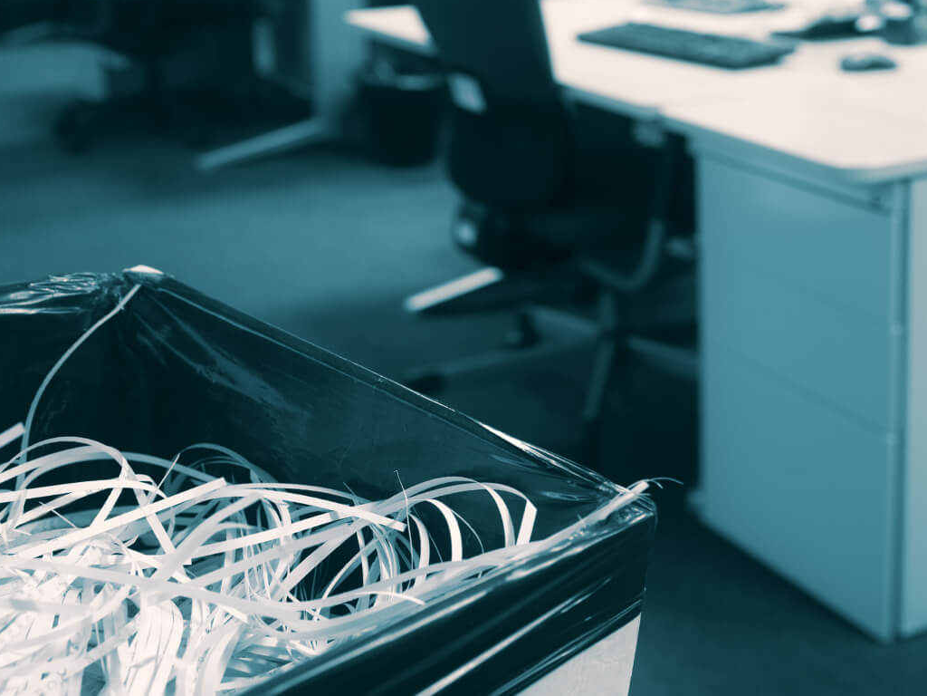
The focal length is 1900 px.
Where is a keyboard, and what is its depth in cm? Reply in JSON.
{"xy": [688, 44], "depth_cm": 343.2}
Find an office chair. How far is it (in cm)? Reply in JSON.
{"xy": [539, 160], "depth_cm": 335.8}
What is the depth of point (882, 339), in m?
2.808
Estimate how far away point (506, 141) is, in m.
3.424
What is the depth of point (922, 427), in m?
2.835
